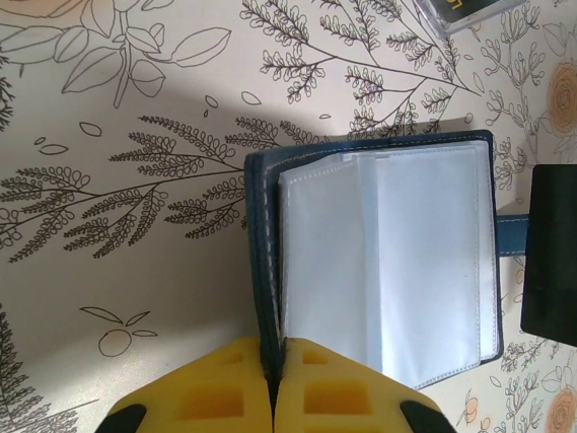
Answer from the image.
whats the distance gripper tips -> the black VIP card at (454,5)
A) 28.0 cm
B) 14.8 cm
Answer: B
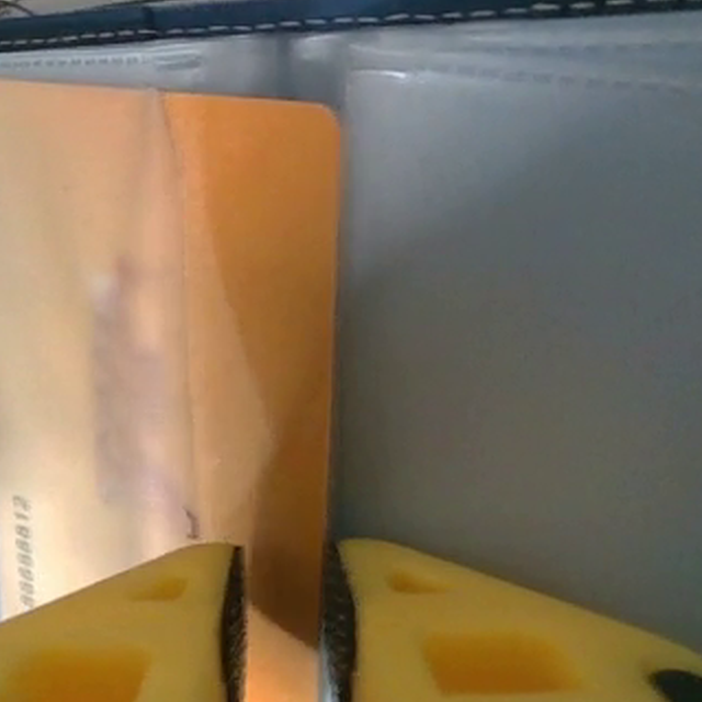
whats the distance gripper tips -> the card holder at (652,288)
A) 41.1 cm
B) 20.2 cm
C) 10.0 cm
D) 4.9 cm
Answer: D
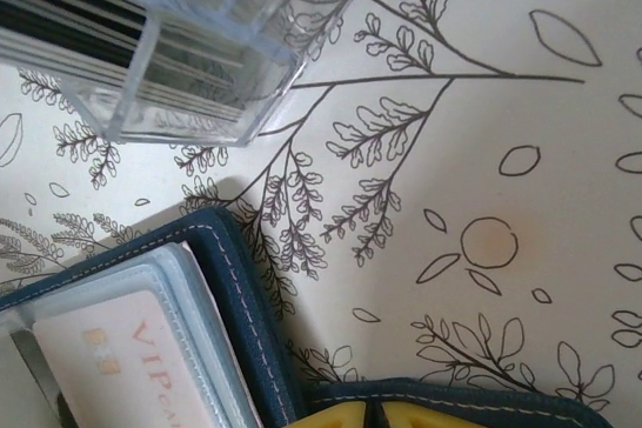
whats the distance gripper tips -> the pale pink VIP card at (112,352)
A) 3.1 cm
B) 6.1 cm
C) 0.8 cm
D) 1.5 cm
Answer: B
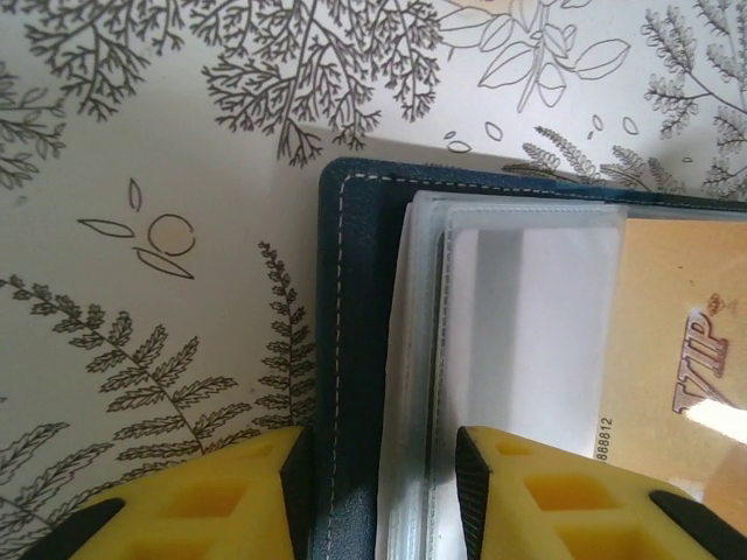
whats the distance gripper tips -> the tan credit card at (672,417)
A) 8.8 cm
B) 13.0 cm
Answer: A
